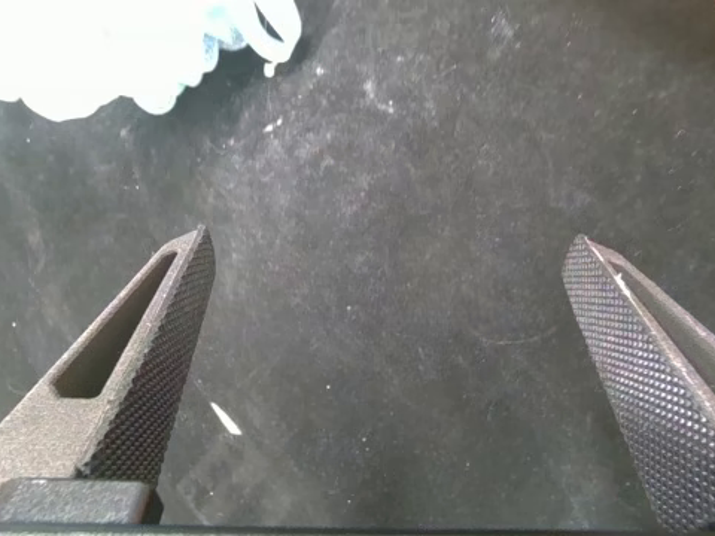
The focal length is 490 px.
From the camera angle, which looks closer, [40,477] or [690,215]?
[40,477]

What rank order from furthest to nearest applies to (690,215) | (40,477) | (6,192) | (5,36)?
1. (6,192)
2. (5,36)
3. (690,215)
4. (40,477)

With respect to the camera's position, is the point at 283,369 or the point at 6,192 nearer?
the point at 283,369

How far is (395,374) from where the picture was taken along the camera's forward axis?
206 millimetres

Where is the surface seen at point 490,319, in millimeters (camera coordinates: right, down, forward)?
(53, 21, 194)

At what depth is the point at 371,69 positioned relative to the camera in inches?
8.93

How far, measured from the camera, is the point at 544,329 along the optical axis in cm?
18.6

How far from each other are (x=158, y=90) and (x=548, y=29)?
0.19 metres

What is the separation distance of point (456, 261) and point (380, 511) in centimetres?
10.9

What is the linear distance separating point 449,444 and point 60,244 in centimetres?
25.5

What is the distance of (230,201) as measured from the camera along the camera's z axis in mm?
249

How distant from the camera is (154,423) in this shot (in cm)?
9.1

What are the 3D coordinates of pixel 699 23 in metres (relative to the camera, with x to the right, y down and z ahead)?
(0.126, -0.090, 0.178)

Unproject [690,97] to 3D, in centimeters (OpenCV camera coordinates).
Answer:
(12.1, -6.2, 17.6)

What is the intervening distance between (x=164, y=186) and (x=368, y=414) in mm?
166

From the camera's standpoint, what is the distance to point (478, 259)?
198mm

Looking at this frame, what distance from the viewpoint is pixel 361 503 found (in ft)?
0.67

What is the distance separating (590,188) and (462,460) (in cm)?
11.7

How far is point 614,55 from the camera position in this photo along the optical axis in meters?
0.19

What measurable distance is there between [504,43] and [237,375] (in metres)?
0.19

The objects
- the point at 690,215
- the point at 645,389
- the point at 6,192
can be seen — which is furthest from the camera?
the point at 6,192

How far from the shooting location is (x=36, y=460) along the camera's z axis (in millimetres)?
70

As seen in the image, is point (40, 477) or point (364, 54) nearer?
point (40, 477)
